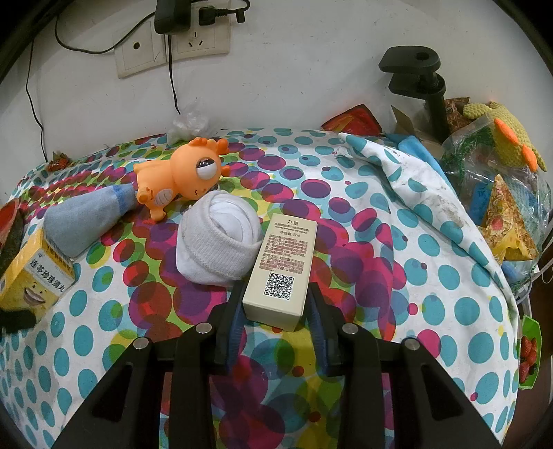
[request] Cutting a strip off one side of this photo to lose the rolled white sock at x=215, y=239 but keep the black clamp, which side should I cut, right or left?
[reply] left
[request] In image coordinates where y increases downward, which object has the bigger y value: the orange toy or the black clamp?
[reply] the orange toy
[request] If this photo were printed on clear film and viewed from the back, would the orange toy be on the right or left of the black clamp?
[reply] right
